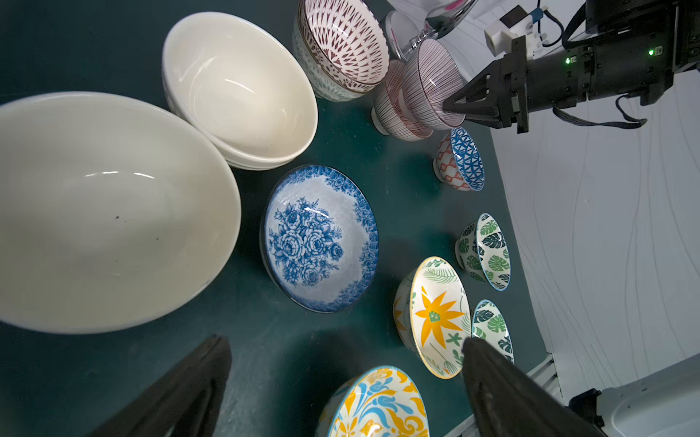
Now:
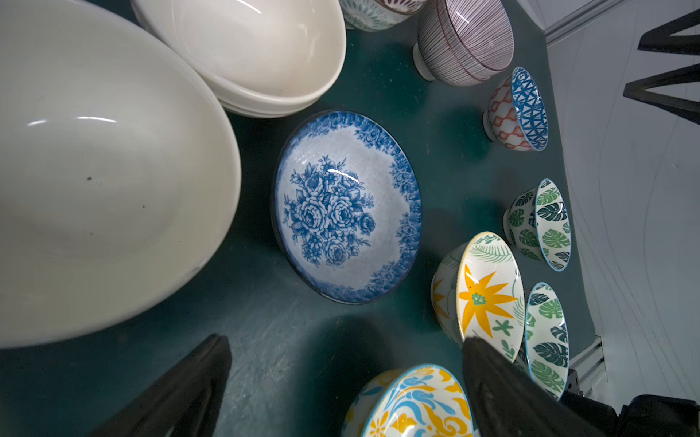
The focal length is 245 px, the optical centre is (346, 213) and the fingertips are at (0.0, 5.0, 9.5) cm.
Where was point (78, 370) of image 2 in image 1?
[93, 376]
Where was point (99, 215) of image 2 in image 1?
[121, 245]
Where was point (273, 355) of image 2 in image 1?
[257, 366]
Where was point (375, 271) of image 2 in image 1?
[342, 288]
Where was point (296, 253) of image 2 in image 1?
[278, 275]
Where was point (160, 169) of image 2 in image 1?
[172, 208]
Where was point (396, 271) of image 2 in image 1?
[358, 287]
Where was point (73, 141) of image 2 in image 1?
[106, 189]
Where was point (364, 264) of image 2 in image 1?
[333, 284]
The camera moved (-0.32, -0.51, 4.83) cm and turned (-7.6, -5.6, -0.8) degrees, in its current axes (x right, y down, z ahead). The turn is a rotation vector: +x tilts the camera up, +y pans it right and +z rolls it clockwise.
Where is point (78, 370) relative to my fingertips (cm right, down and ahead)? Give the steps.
Match in image 1: (93, 376)
Lens distortion: small
Corrected for the turn = (93, 376) rotated by (7.6, 5.6, 0.8) degrees = (151, 319)
Shift in x = 151 - 78 = 73 px
Pixels from centre = 151 - 346 = -195 px
Depth = (focal length * move right - pixels from centre * move ahead) / shift = (245 * (-0.32) - (-195) * 4.83) / 73 = (-78.4 - (-941.85)) / 73 = 863.45 / 73 = 11.8 cm
Right of the camera ~ -13.0 cm
Down from the camera ~ 7.1 cm
Offset = (right, down, depth) - fingertips = (-13.0, 7.1, 11.8) - (0.0, 5.0, 9.5) = (-13.0, 2.1, 2.3) cm
Would the fingertips close on that exact spot? no
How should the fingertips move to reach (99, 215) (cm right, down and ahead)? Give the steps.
Match in image 1: (121, 245)
Lens distortion: small
Corrected for the turn = (121, 245) rotated by (7.6, 5.6, 0.8) degrees = (163, 208)
Shift in x = 163 - 99 = 64 px
Pixels from centre = 163 - 346 = -183 px
Depth = (focal length * move right - pixels from centre * move ahead) / shift = (245 * (-0.32) - (-183) * 4.83) / 64 = (-78.4 - (-883.89)) / 64 = 805.49 / 64 = 12.6 cm
Right of the camera = (x - centre x) * depth / focal length = (99 - 346) * 12.6 / 245 = -12.7 cm
Down from the camera = (y - centre y) * depth / focal length = (215 - 213) * 12.6 / 245 = 0.1 cm
Offset = (right, down, depth) - fingertips = (-12.7, 0.1, 12.6) - (0.0, 5.0, 9.5) = (-12.7, -4.9, 3.1) cm
Would the fingertips close on that exact spot? no
